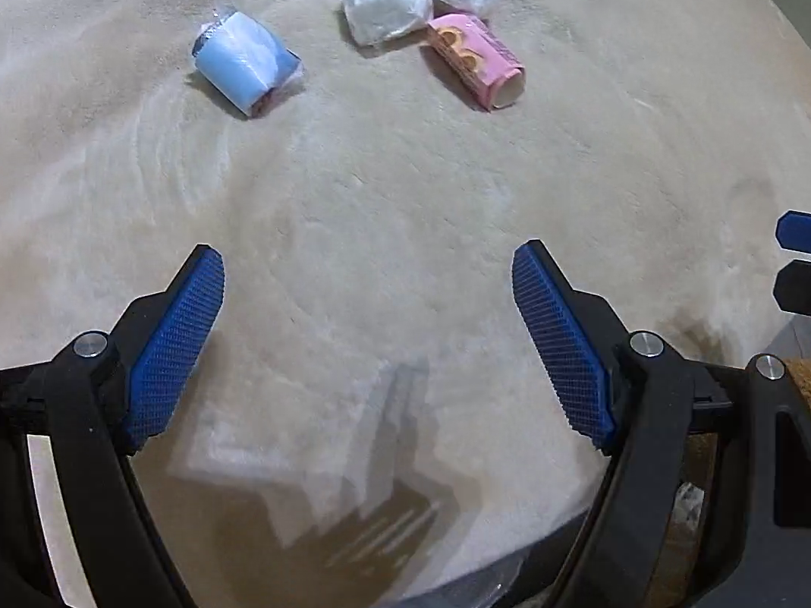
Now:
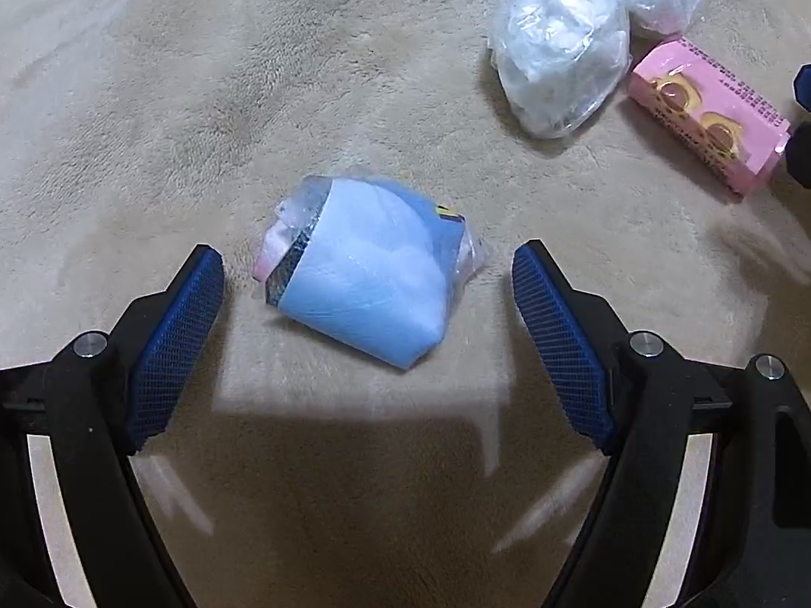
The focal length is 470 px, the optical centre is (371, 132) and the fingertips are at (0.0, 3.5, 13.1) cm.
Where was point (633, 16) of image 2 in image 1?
out of view
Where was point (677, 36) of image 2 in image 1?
[467, 13]
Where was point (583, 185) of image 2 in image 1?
[379, 75]
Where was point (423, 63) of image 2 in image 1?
out of view
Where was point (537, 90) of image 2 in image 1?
[359, 13]
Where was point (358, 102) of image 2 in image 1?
[266, 4]
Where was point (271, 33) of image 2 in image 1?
out of view
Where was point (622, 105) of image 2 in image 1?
[423, 47]
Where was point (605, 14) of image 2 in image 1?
out of view
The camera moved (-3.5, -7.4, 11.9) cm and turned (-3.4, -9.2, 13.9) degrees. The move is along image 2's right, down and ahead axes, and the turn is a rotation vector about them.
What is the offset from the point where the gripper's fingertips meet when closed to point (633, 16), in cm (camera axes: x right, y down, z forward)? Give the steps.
Same point in image 1: out of view, so can't triangulate
Estimated depth ≈ 14.4 cm
Right of the camera ≈ 9.3 cm
Down from the camera ≈ -4.1 cm
Offset = (right, down, depth) − fingertips = (9.3, -4.1, 14.4) − (0.0, 3.5, 13.1) = (9.3, -7.6, 1.3) cm
If I closed now, would that point be between the fingertips? no
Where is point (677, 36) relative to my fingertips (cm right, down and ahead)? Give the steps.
Same point in image 1: (467, 13)
Lens distortion: too large to triangulate
Estimated depth ≈ 14.9 cm
Right of the camera ≈ 11.7 cm
Down from the camera ≈ -3.7 cm
Offset = (right, down, depth) − fingertips = (11.7, -3.7, 14.9) − (0.0, 3.5, 13.1) = (11.7, -7.2, 1.8) cm
If I closed now, would that point be between the fingertips? no
